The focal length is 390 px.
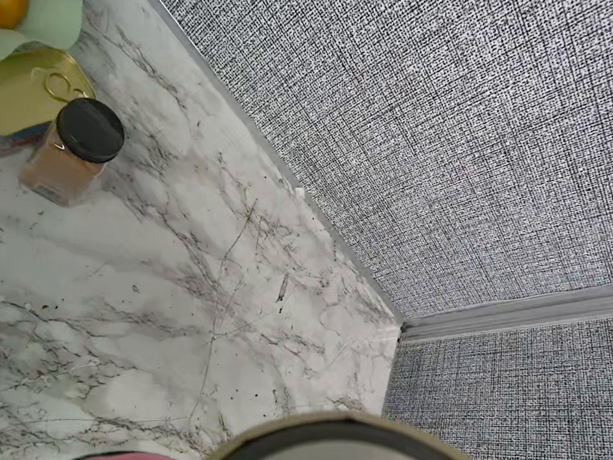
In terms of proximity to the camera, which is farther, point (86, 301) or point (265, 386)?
point (265, 386)

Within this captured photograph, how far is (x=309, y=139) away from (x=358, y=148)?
7.7 cm

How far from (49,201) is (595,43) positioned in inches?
21.92

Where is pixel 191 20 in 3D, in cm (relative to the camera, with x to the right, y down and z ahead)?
(-14.9, -25.5, 55.7)

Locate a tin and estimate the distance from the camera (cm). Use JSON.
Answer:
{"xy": [16, 92], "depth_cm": 33.0}

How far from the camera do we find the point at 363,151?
0.59m

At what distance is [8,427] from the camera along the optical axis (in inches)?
11.62

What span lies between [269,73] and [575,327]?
60.5cm

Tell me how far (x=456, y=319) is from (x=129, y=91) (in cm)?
63.4

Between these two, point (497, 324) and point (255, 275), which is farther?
point (497, 324)

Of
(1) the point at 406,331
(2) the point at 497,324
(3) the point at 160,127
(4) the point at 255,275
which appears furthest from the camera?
(1) the point at 406,331

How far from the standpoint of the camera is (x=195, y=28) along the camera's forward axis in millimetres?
561

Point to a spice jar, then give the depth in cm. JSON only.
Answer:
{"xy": [72, 152], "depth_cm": 30.4}

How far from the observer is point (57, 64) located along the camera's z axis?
35.7 cm

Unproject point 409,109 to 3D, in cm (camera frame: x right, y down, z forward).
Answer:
(14.1, -14.8, 53.3)

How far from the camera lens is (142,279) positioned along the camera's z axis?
1.305 feet

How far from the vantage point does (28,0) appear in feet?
1.22

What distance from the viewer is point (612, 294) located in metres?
0.57

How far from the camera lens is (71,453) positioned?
316mm
